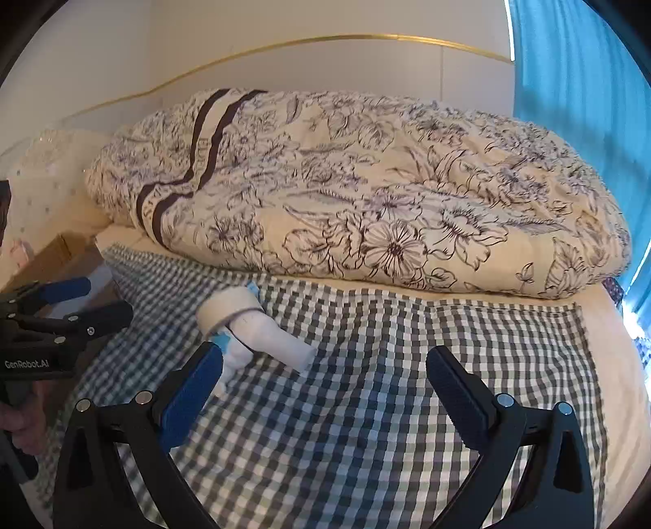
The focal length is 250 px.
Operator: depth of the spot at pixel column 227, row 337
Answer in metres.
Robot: About 0.241 m.
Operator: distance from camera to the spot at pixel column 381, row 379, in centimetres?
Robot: About 22.8 cm.
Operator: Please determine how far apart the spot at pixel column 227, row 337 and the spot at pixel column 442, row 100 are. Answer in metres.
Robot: About 1.064 m.
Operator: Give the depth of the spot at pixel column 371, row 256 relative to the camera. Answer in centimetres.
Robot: About 32.4 cm.
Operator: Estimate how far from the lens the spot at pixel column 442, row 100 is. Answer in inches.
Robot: About 29.1 in.
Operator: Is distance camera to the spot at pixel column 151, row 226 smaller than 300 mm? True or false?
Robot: False.
